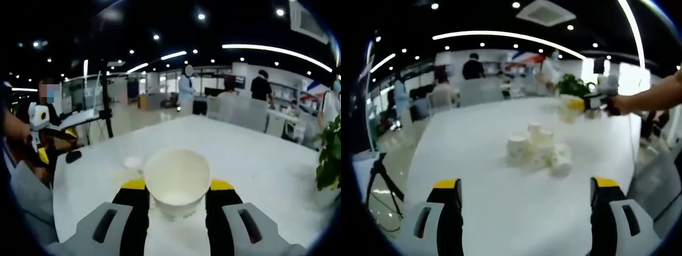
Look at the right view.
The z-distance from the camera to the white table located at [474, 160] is 0.348 m.
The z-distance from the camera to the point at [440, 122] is 0.631 m.
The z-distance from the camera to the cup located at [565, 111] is 0.345 m.
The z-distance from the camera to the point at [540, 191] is 0.252 m.
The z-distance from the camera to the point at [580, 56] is 4.156 m.
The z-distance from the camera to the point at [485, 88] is 1.057 m.
